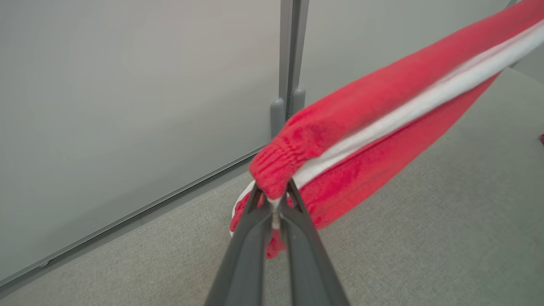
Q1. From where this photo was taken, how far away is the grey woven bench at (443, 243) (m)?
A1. 0.24

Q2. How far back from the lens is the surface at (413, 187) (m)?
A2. 0.29

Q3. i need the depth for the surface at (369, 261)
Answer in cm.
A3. 23

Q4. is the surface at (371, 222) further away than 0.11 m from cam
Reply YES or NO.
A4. YES

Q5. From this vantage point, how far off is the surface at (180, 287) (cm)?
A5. 22

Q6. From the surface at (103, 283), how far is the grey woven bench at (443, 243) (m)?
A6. 0.38

